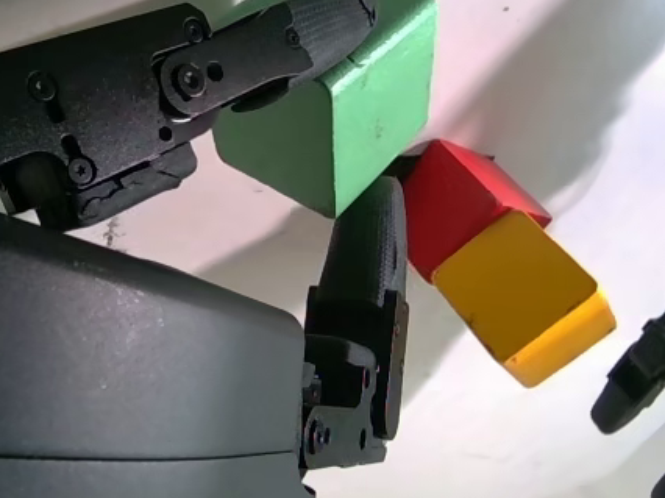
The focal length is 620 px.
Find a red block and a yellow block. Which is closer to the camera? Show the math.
Red block: pixel (456, 189), depth ≈ 26.3 cm
Yellow block: pixel (523, 294), depth ≈ 23.2 cm
Compare the depths: 23.2 < 26.3
Answer: yellow block
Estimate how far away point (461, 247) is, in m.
0.256
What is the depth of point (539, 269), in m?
0.233
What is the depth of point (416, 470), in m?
0.544
